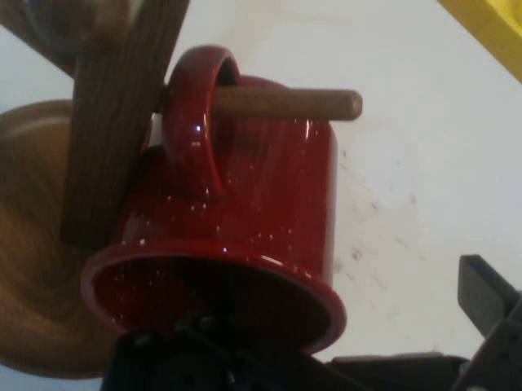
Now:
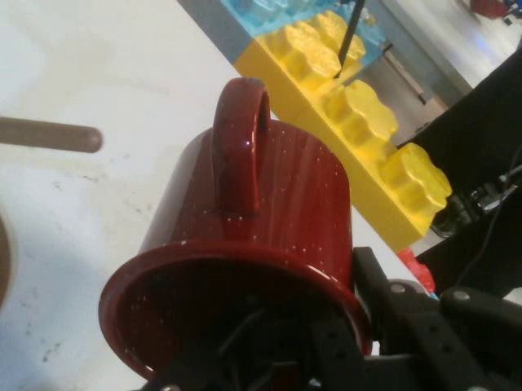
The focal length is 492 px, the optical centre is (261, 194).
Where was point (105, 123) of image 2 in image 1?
[303, 64]
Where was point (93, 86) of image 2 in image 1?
[287, 24]
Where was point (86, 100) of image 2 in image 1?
[282, 41]
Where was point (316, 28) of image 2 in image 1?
out of view
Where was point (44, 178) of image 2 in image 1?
hidden
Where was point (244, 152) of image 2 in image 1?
moved
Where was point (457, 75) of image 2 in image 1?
out of view
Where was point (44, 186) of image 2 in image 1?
hidden
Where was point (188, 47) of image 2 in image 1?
out of view
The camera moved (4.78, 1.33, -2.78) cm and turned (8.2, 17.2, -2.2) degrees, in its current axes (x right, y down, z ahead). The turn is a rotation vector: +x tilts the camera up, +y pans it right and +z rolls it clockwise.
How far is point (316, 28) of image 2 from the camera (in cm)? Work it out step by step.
Match in image 1: out of view, so can't triangulate
Depth: about 136.8 cm
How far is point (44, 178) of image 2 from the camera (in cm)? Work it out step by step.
Match in image 1: hidden, so can't triangulate
Depth: about 34.3 cm
